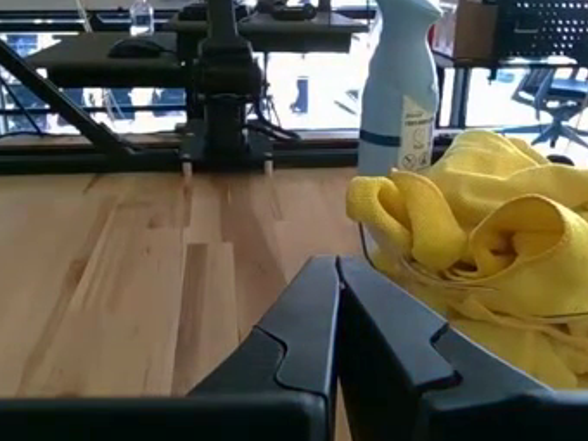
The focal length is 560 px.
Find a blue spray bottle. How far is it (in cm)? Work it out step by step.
Position in the image: (402, 85)
Opposite edges: (366, 78), (437, 82)
Size in pixels = sqrt((437 - 366)**2 + (82 - 78)**2) = 71 px
Actual size ~ 5.4 cm
Depth = focal length * actual size / size in pixels = 560 * 5.4 / 71 = 42.6 cm
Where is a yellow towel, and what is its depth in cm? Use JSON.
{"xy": [536, 244], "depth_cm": 29.2}
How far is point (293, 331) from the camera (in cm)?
7.3
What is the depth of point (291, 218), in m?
0.612
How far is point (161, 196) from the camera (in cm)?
66.6
